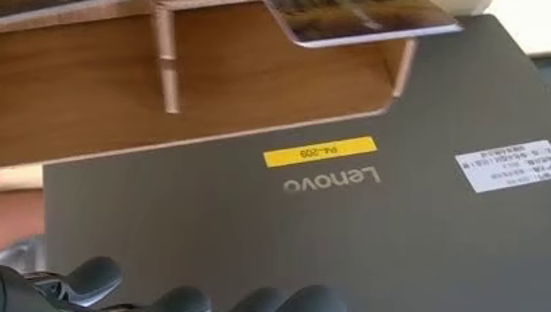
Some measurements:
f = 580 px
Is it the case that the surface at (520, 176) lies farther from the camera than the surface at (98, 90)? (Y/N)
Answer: Y
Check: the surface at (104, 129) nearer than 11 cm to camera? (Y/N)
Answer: N
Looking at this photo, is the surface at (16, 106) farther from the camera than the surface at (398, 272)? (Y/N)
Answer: N
